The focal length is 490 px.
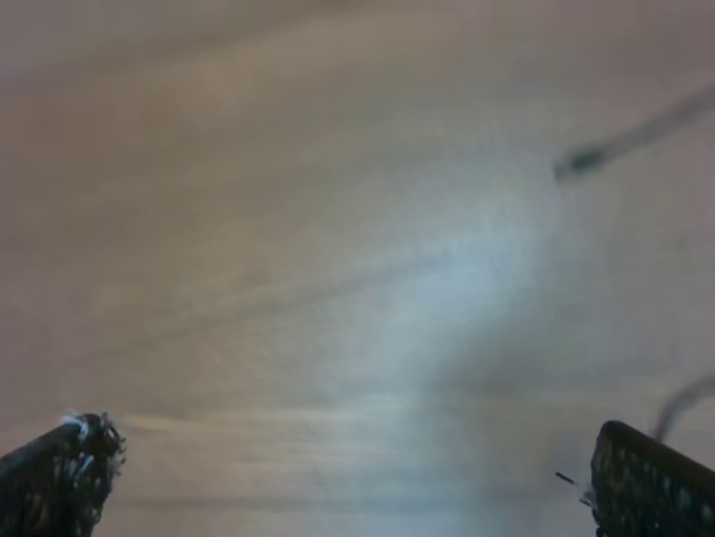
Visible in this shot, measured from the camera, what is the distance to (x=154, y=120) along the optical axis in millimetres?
487

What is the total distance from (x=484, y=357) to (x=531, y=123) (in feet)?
0.654

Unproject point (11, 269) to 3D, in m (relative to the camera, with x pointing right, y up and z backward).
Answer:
(-0.362, -0.001, -0.503)

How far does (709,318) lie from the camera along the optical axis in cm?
35.8

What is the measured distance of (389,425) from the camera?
40.0cm

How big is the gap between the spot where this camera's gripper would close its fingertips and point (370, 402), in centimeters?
32.0

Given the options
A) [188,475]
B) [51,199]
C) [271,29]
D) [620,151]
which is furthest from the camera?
[51,199]

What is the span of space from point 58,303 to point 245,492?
0.266 meters

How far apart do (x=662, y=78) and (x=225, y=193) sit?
388 millimetres

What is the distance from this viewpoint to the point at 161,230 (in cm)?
46.9

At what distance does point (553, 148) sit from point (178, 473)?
43.3cm

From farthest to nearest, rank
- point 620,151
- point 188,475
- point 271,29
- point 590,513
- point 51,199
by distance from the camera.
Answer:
1. point 51,199
2. point 271,29
3. point 188,475
4. point 620,151
5. point 590,513

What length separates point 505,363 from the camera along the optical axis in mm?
386

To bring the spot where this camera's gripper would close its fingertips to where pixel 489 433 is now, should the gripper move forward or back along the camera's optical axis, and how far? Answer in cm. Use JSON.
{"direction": "forward", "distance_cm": 28.7}

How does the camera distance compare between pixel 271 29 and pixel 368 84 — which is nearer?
pixel 368 84

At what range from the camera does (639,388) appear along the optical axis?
1.189 ft

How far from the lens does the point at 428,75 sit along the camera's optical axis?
16.89 inches

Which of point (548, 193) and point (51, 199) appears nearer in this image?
point (548, 193)

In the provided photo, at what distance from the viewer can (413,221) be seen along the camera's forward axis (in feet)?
1.365

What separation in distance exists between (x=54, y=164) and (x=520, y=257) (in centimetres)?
47.7

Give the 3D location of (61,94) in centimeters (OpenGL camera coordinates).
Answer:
(-31.8, 18.7, -51.6)

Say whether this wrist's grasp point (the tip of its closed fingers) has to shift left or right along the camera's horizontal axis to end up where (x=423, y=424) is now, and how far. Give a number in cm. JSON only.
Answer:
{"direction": "right", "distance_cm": 5.4}

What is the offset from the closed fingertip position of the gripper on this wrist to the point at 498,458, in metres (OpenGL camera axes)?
(0.110, -0.115, -0.284)

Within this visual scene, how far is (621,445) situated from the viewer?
0.085m

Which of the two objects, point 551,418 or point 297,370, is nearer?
point 551,418

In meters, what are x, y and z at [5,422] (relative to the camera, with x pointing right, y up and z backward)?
(-0.352, -0.154, -0.481)

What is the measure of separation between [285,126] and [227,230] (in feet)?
0.368
